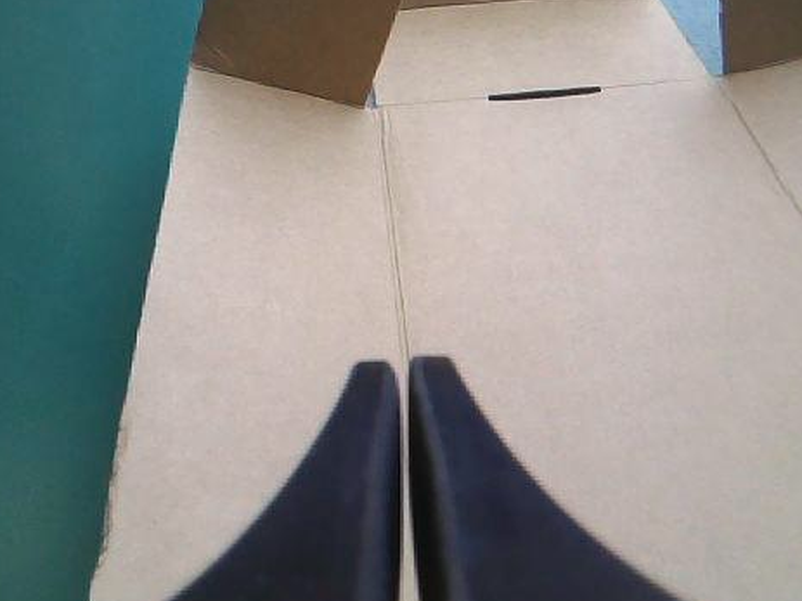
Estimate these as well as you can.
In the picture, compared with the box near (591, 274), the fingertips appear lower.
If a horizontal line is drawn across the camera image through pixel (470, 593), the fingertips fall above it.
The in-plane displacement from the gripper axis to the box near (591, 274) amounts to 77 millimeters right and 73 millimeters down.
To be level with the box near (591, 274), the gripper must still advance 197 millimeters.
